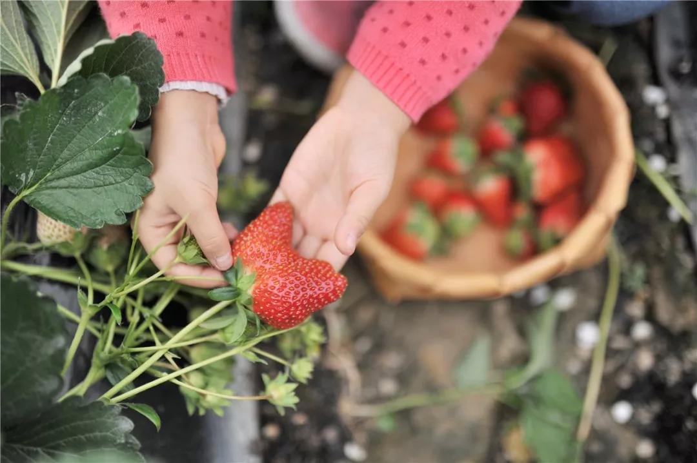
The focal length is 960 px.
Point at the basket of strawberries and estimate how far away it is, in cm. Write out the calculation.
Position in the image: (505, 175)
Edge pixels: (394, 298), (601, 64)
Apparent span = sqrt((601 - 394)^2 + (298 - 64)^2) = 312 px
Actual span ≈ 25.8 cm
Depth = focal length * actual span / apparent span = 960 * 25.8 / 312 = 79.4 cm
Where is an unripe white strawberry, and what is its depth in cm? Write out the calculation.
Position in the image: (53, 230)
Edge pixels: (36, 226), (84, 232)
Apparent span = sqrt((84 - 36)^2 + (232 - 226)^2) = 48 px
Actual span ≈ 2.7 cm
Depth = focal length * actual span / apparent span = 960 * 2.7 / 48 = 54.0 cm
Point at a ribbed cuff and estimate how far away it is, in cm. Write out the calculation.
Position in the image: (390, 78)
Edge pixels: (351, 44), (425, 110)
Apparent span = sqrt((425 - 351)^2 + (110 - 44)^2) = 99 px
Actual span ≈ 6.3 cm
Depth = focal length * actual span / apparent span = 960 * 6.3 / 99 = 61.1 cm
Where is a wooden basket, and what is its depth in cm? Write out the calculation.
Position in the image: (485, 244)
Edge pixels: (395, 300), (602, 66)
Apparent span = sqrt((602 - 395)^2 + (300 - 66)^2) = 312 px
Actual span ≈ 24.7 cm
Depth = focal length * actual span / apparent span = 960 * 24.7 / 312 = 76.0 cm
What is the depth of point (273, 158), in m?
0.830
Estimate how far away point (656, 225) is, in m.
0.803
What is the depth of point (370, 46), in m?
0.610
